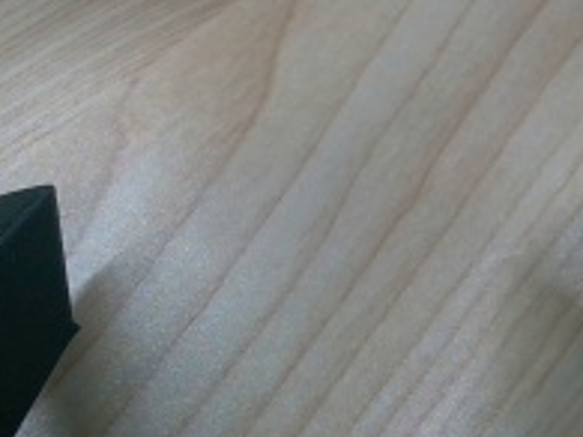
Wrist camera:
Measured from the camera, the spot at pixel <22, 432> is 9cm away.
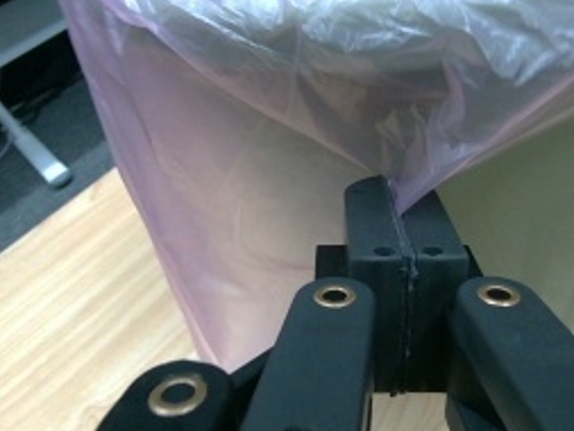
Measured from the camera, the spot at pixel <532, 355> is 6cm away.
